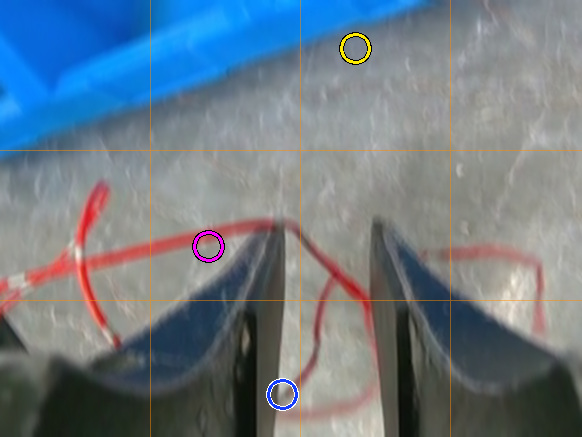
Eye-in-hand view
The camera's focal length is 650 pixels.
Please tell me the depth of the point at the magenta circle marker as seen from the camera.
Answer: It's about 13.7 inches away.
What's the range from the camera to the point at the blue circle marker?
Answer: Close to 11.8 inches.
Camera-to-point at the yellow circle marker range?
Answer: Maybe 12.8 inches.
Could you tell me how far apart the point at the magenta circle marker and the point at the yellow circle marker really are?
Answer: approx 5.1 inches
